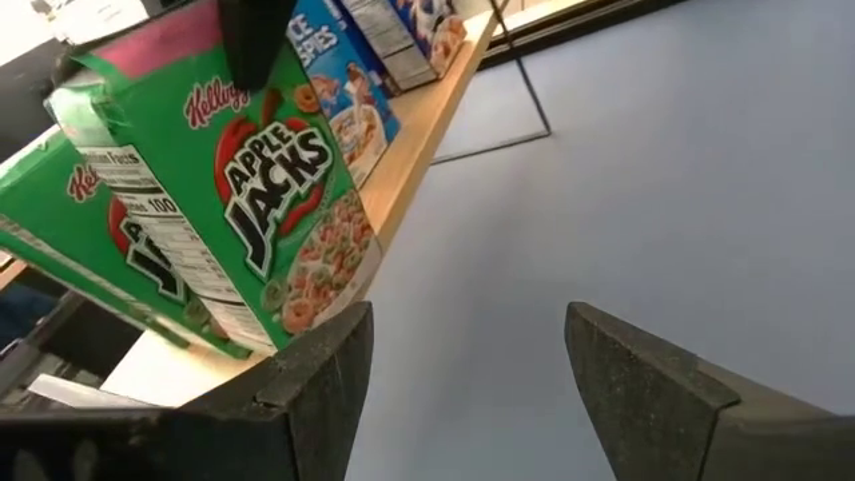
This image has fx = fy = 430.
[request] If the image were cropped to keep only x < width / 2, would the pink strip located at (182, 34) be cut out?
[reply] no
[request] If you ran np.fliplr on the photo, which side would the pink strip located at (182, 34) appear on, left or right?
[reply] right
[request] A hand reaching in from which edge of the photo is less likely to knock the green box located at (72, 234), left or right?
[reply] right
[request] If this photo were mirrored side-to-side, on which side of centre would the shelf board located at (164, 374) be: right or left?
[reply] right
